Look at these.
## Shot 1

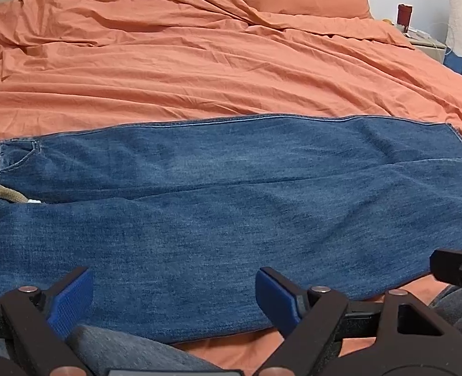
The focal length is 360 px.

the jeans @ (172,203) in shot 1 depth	396 millimetres.
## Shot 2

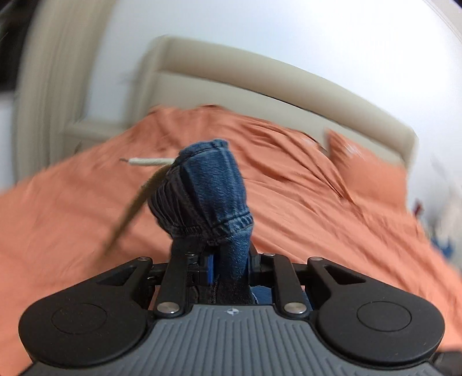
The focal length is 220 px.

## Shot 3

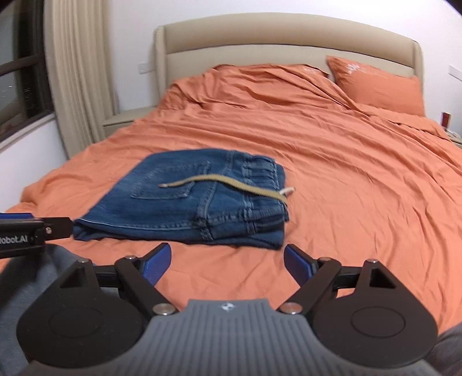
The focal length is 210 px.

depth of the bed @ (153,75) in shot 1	717 millimetres.
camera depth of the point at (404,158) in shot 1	544 millimetres.
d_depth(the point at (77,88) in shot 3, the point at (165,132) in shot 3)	381 millimetres.
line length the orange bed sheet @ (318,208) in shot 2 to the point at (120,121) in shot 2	1358 millimetres.
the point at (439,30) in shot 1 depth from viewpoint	1862 millimetres.
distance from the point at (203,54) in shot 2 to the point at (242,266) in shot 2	1289 millimetres.
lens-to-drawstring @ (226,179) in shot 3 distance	336 millimetres.
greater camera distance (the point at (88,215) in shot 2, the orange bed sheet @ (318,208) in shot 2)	The orange bed sheet @ (318,208) in shot 2.
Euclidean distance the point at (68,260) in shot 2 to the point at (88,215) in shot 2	121 millimetres.
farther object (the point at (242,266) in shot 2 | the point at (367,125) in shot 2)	The point at (367,125) in shot 2.
